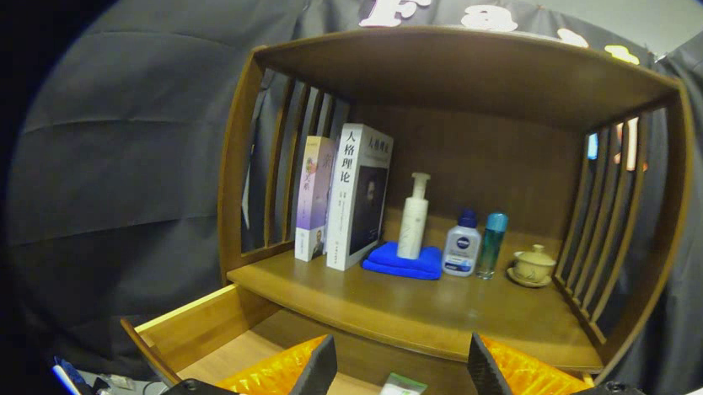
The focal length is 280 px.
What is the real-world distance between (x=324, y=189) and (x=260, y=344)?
0.309 m

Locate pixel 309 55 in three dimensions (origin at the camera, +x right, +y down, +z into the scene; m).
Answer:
(-0.071, -0.233, 0.343)

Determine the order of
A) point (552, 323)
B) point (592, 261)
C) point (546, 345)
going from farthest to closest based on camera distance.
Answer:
point (592, 261) → point (552, 323) → point (546, 345)

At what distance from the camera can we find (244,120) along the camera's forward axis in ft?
1.184

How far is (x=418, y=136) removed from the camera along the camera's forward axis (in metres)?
0.570

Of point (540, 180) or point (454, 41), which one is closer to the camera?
point (454, 41)

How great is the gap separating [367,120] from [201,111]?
601mm

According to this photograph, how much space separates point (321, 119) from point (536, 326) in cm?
55.0

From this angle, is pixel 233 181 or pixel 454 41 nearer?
pixel 454 41

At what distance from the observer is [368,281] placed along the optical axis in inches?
15.66

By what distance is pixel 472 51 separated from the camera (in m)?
0.258

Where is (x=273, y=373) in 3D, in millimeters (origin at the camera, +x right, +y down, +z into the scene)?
(-39, 82, 91)

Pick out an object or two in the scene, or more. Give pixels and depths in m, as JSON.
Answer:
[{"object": "white pump bottle", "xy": [413, 217], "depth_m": 0.477}, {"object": "saucer", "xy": [530, 284], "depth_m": 0.383}, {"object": "small white bottle", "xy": [462, 246], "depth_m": 0.432}, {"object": "wooden drawer", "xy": [196, 324], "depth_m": 0.299}, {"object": "blue cloth", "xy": [399, 266], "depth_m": 0.432}]

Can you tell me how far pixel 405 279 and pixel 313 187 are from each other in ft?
0.734

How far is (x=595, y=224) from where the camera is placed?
0.308 metres

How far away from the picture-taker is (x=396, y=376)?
295 mm

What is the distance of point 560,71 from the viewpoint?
22.3 cm

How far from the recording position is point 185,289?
0.766 m
